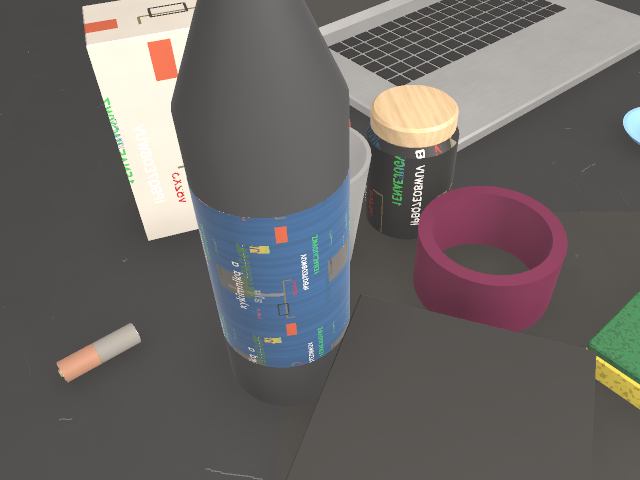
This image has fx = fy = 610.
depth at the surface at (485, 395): 12 inches
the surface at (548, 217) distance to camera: 16 inches
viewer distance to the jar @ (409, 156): 16 inches
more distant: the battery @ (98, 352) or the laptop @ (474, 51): the laptop
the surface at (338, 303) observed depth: 13 inches
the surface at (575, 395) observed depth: 12 inches
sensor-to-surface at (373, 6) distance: 28 inches
